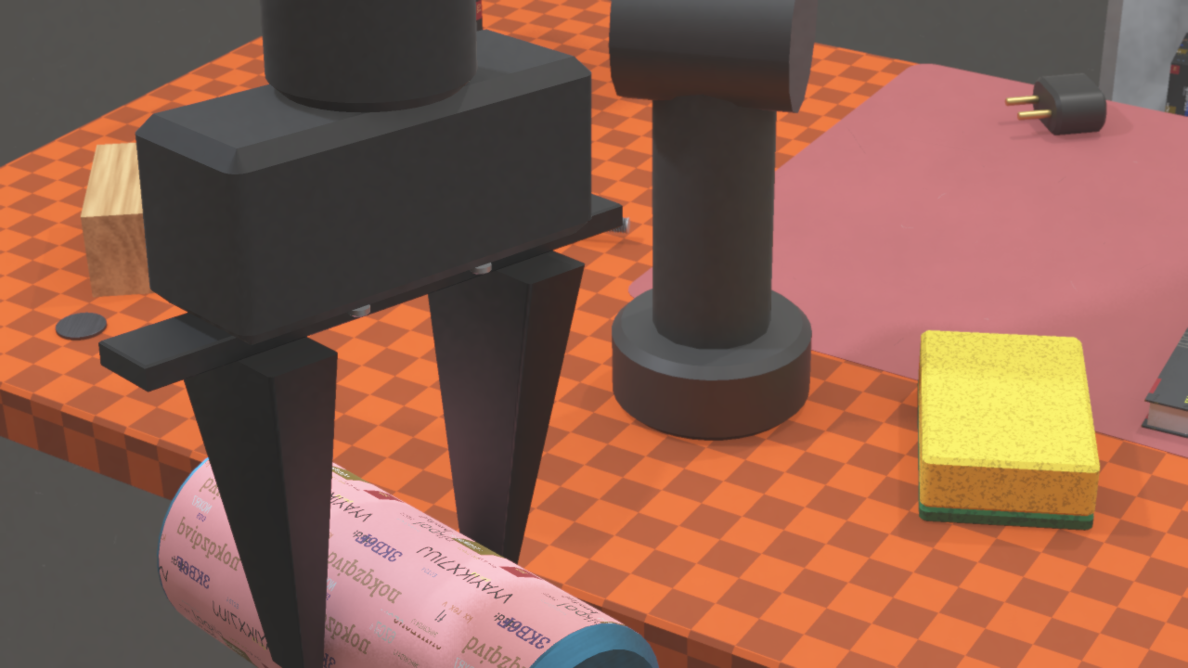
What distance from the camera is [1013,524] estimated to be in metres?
0.80

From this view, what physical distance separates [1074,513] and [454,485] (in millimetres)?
351

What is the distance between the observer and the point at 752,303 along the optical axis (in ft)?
2.78

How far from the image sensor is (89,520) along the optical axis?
6.436ft

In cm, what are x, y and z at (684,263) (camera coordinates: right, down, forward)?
(3.6, -2.8, 83.7)

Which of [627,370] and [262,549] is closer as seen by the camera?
[262,549]

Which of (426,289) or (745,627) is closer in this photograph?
(426,289)

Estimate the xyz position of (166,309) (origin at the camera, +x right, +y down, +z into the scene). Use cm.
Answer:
(-19.5, -1.1, 96.2)

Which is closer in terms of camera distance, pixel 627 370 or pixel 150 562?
pixel 627 370

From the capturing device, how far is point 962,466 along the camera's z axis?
790 mm

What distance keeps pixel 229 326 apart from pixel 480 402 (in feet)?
0.29

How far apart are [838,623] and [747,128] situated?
0.19m

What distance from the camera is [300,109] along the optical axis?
43.5 cm

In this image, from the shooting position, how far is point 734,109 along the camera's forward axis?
0.80 metres

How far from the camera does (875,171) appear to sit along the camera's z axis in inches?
42.41

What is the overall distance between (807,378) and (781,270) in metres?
0.12

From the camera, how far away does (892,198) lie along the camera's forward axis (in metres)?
1.05
